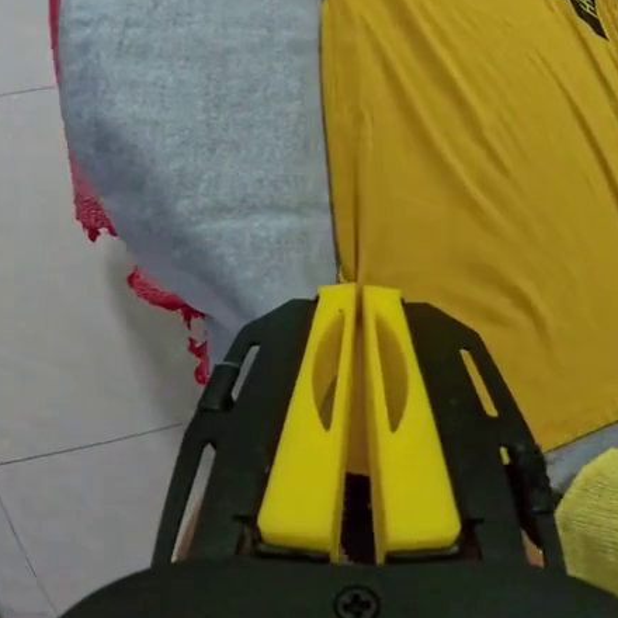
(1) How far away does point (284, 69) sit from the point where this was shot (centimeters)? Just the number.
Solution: 18.9
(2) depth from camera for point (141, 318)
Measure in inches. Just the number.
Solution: 35.3
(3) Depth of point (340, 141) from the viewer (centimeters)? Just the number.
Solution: 19.5
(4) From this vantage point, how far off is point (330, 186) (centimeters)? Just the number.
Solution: 19.6
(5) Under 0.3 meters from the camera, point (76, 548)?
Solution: No
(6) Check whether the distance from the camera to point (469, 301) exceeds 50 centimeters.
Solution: No
